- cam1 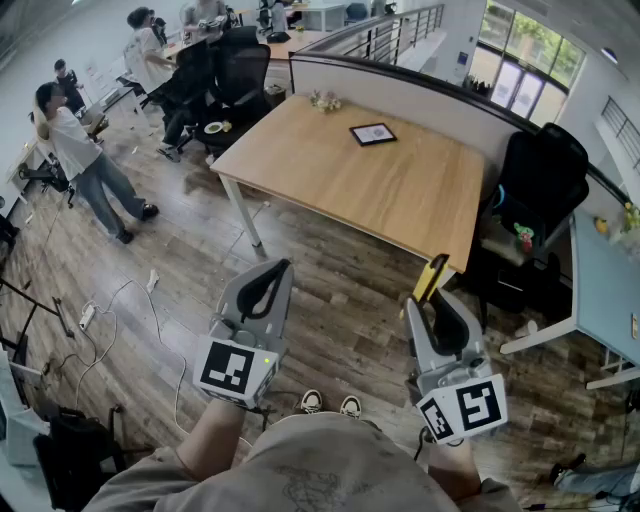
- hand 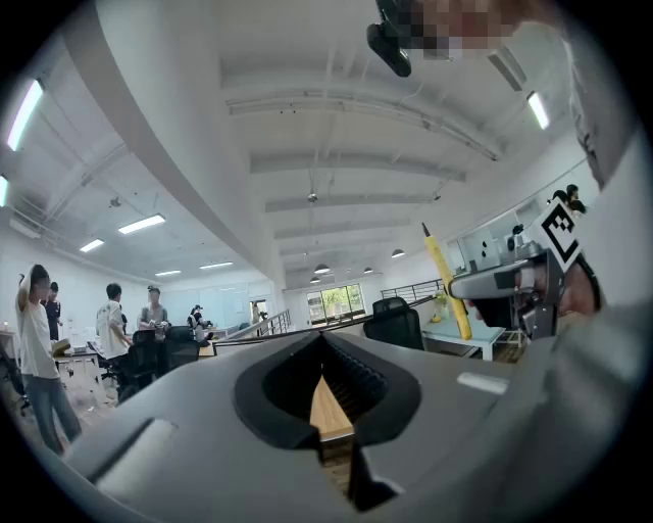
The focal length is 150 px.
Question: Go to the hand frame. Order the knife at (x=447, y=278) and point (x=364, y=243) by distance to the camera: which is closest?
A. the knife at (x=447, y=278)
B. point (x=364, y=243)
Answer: A

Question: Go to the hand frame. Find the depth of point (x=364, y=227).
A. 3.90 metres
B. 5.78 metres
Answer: B

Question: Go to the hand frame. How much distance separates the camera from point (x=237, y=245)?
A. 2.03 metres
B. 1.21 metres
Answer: A

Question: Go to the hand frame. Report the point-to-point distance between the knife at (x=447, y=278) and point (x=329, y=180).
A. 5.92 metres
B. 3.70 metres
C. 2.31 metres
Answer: B

